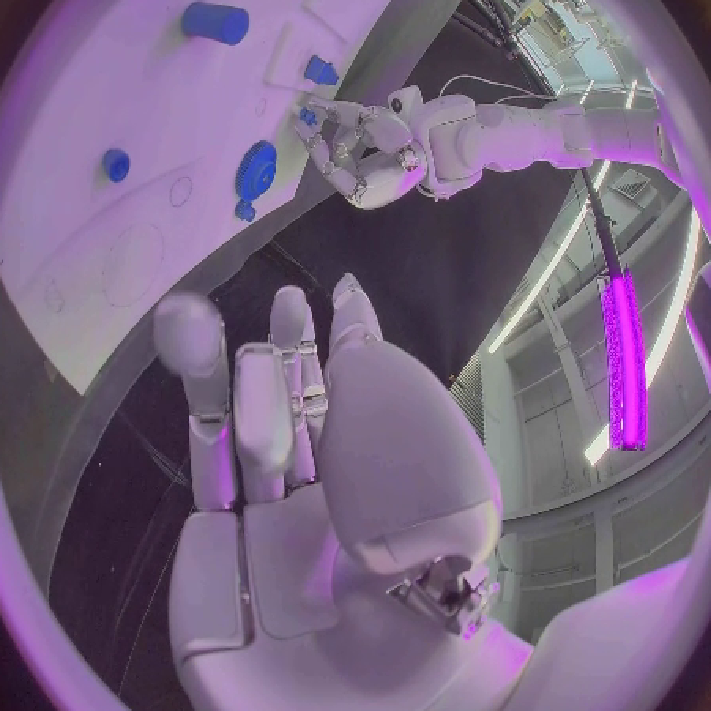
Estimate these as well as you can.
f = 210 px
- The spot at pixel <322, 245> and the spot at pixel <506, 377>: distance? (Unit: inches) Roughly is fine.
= 103
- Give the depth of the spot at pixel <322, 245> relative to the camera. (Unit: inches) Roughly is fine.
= 38
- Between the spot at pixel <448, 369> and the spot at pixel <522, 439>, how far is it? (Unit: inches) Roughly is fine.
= 73
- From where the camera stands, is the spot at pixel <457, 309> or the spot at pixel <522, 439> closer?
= spot at pixel <457, 309>
